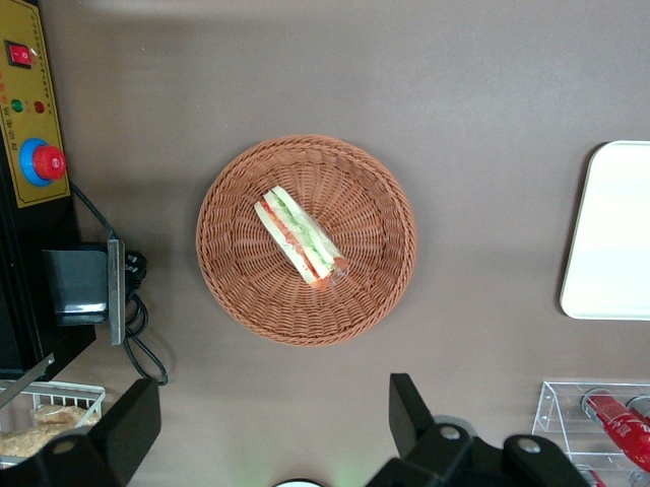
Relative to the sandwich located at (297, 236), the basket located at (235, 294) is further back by 84 mm.
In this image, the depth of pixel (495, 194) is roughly 557 mm.
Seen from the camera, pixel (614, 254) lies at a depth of 579 mm.
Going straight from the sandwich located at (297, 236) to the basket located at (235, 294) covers 150 mm.
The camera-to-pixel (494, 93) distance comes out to 518 mm.
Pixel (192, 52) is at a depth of 507 mm.
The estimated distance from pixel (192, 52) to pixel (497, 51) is 393 mm.
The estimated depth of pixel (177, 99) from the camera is 524 mm.
